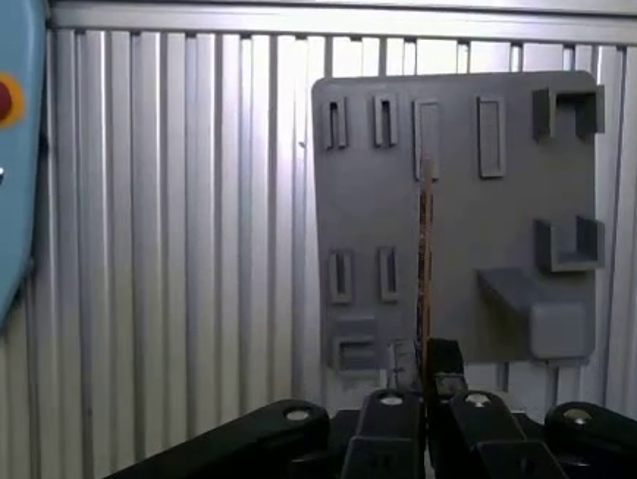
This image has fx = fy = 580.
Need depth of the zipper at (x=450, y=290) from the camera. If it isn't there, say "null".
null
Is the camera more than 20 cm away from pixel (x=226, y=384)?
yes
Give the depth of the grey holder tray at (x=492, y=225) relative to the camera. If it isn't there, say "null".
41.8 cm
